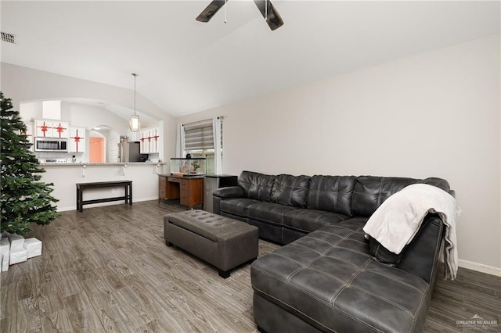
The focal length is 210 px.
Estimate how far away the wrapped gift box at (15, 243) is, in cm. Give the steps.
Edge pixels: (8, 239), (24, 239)
Actual span ~ 17.5 cm
Apparent span = 24 - 8 = 16 px
Distance from the camera = focal length * actual span / apparent span = 210 * 17.5 / 16 = 229.7 cm
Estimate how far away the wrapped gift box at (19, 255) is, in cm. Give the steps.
Edge pixels: (9, 256), (27, 256)
Actual span ~ 19.2 cm
Apparent span = 27 - 9 = 18 px
Distance from the camera = focal length * actual span / apparent span = 210 * 19.2 / 18 = 224.0 cm
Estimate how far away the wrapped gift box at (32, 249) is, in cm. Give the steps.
Edge pixels: (32, 237), (32, 258)
Actual span ~ 23.6 cm
Apparent span = 258 - 237 = 21 px
Distance from the camera = focal length * actual span / apparent span = 210 * 23.6 / 21 = 236.0 cm
